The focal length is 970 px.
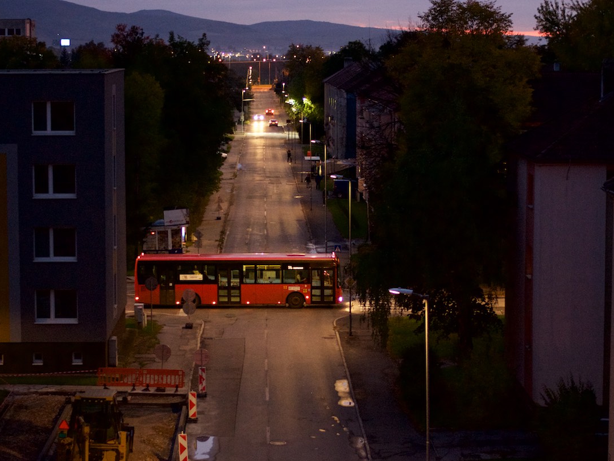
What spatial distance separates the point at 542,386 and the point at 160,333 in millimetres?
17871

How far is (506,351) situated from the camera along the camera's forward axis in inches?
1351

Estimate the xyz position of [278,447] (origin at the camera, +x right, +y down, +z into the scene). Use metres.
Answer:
(-0.84, 6.30, 28.13)

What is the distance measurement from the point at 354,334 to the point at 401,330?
6.78 ft

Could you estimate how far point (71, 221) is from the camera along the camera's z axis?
34423mm

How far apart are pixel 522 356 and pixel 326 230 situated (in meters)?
29.9

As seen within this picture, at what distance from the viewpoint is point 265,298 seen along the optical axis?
1835 inches

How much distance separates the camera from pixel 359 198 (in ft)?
253

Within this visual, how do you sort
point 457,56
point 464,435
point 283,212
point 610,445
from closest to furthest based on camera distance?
1. point 610,445
2. point 464,435
3. point 457,56
4. point 283,212

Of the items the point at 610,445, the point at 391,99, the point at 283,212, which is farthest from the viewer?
the point at 283,212

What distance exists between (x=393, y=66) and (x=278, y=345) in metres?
12.5

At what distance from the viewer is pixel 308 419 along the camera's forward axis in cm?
3083

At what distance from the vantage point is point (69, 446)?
79.9ft

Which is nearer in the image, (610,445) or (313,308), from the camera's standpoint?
(610,445)

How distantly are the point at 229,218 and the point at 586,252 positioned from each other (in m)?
44.1

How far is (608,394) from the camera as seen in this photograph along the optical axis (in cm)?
2951

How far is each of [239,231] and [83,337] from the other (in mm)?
31382

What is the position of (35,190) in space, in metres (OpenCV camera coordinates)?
(-9.71, -1.41, 34.47)

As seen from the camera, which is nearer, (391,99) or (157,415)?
(157,415)

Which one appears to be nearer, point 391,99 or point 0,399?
point 0,399

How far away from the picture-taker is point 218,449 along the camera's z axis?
27.8m

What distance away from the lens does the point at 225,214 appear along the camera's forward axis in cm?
7338

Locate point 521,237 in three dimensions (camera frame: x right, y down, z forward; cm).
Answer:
(700, 21, 3165)
